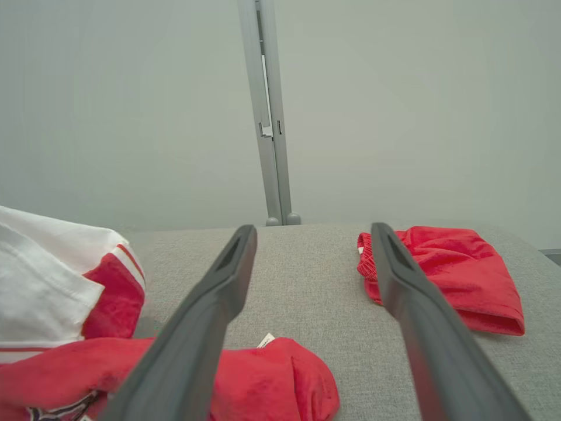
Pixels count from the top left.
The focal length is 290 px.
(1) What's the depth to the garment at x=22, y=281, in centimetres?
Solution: 20.8cm
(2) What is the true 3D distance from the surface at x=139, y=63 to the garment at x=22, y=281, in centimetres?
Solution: 61.7cm
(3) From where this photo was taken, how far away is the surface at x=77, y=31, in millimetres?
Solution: 653mm
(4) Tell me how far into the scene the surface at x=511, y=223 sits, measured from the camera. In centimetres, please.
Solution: 74.1cm
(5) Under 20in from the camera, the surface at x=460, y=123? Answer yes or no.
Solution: no
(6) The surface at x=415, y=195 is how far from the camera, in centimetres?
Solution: 74.0cm
